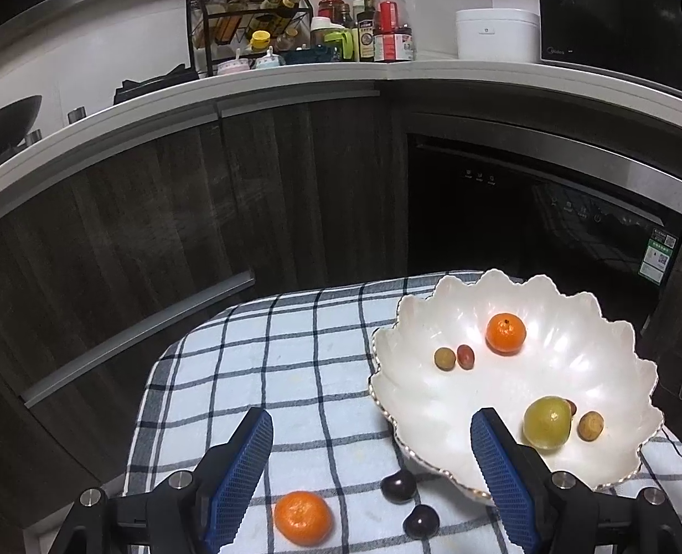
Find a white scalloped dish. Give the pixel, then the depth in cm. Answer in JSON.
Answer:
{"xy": [619, 391], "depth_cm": 24.0}

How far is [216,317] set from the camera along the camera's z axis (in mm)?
472

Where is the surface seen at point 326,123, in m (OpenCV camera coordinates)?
(-0.035, -0.316, 0.648)

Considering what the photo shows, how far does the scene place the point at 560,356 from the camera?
0.319m

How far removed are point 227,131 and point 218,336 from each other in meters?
0.354

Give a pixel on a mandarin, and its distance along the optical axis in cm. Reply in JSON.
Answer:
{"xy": [302, 518], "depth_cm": 19.7}

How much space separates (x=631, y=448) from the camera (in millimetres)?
172

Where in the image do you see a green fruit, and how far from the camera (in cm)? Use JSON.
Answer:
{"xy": [547, 423], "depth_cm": 22.0}

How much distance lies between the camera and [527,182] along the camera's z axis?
0.525m

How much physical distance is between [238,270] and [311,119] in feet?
1.099

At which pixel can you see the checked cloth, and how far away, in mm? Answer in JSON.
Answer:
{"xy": [287, 369], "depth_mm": 370}

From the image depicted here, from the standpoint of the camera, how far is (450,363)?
33.4cm

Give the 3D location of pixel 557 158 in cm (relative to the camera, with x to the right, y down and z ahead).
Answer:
(34.7, -21.1, 45.4)

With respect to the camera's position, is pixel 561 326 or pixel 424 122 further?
pixel 424 122

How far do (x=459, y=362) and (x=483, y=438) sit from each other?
10.37 inches

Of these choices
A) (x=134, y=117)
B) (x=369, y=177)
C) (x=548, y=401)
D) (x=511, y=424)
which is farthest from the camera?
(x=369, y=177)

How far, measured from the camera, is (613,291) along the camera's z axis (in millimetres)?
442

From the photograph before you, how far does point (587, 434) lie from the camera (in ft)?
0.730

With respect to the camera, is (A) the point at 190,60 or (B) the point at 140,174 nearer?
(B) the point at 140,174

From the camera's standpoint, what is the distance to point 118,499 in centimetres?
6.1

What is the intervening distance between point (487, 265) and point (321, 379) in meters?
0.484
